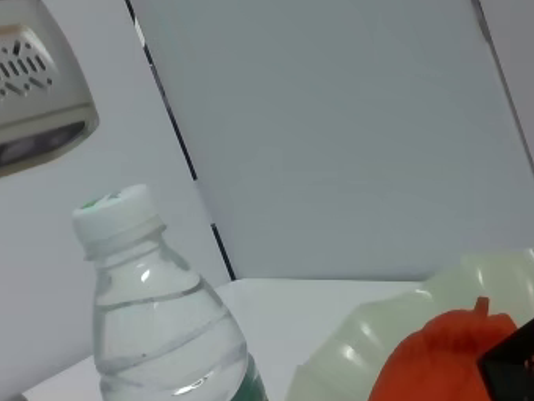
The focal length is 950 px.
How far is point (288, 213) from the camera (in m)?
0.822
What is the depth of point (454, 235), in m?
0.675
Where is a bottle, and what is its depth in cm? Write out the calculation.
Pixel: (184, 397)
Endpoints: (102, 394), (244, 342)
Span in pixels = √((244 − 102)² + (394 − 342)²) = 151 px
True span ≈ 5.6 cm
Depth = focal length × true span / span in pixels = 950 × 5.6 / 151 = 35.2 cm
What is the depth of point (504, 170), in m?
0.618
